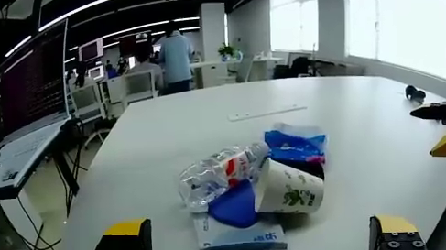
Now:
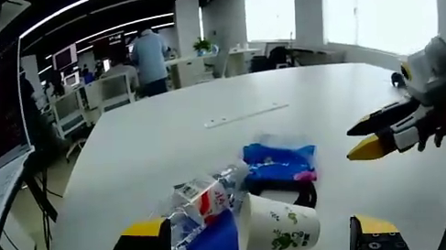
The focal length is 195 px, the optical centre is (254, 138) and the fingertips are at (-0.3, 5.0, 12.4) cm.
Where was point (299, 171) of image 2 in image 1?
[311, 155]
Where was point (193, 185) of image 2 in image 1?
[222, 153]
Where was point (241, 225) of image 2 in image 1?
[258, 187]
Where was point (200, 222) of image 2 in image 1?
[222, 185]
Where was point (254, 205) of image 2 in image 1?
[271, 165]
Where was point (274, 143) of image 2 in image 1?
[291, 131]
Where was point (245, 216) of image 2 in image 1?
[263, 176]
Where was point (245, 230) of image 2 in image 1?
[262, 187]
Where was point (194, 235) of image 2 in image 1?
[216, 195]
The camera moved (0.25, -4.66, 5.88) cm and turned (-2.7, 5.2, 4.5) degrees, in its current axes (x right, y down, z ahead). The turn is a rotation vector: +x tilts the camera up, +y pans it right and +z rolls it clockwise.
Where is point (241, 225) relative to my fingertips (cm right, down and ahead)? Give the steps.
Same point in image 1: (258, 187)
Lens distortion: too large to triangulate
Depth by eye: about 22.1 cm
Right of the camera: about -1.6 cm
Down from the camera: about 10.7 cm
From the fingertips = (right, down, depth) - fingertips = (-1.6, 10.7, 22.1) - (-0.3, 5.0, 12.4) = (-1.3, 5.7, 9.7) cm
Between the fingers? no
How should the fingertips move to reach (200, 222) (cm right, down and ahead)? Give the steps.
Same point in image 1: (222, 185)
Lens distortion: too large to triangulate
Depth by eye: about 21.9 cm
Right of the camera: about -6.7 cm
Down from the camera: about 10.5 cm
From the fingertips = (right, down, depth) - fingertips = (-6.7, 10.5, 21.9) - (-0.3, 5.0, 12.4) = (-6.4, 5.5, 9.5) cm
Between the fingers? no
